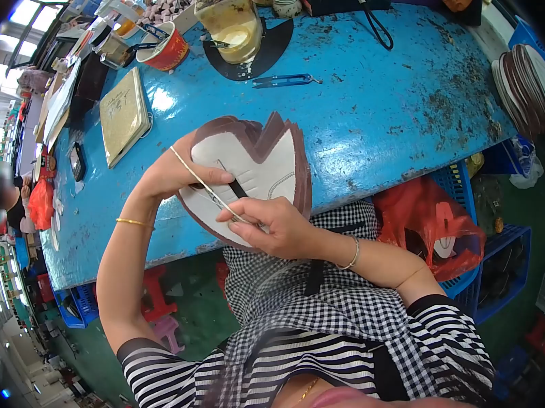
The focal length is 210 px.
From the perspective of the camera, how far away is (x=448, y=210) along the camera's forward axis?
0.48m

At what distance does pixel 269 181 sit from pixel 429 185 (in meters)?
0.60

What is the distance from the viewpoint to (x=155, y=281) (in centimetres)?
121.7

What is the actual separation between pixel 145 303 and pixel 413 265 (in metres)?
1.90

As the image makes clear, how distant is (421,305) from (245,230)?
25.8cm

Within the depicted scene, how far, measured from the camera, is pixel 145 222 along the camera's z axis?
0.800 feet

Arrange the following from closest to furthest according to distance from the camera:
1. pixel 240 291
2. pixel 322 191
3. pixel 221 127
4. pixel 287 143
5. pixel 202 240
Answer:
pixel 221 127, pixel 287 143, pixel 322 191, pixel 202 240, pixel 240 291

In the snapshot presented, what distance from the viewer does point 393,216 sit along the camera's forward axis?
430mm

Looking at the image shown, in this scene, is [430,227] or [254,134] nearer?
[254,134]

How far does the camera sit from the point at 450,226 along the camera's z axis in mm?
462

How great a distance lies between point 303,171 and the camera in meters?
0.31

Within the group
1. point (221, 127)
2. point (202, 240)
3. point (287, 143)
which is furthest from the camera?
point (202, 240)

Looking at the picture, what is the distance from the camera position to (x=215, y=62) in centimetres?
35.7

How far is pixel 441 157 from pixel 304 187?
261 mm

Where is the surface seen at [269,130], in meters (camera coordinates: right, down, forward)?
(-0.004, -0.093, 0.255)

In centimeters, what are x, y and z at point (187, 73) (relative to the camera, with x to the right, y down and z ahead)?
(-18.8, -29.6, 37.6)

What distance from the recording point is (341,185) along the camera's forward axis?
31.5 centimetres

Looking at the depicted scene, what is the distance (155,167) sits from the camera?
0.23 m

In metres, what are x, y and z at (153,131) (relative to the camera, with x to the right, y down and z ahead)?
(-0.269, -0.168, 0.400)

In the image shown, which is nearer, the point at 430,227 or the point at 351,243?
the point at 351,243

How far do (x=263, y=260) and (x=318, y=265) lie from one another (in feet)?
0.47

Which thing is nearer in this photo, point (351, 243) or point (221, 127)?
point (221, 127)

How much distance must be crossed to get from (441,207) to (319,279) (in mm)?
483
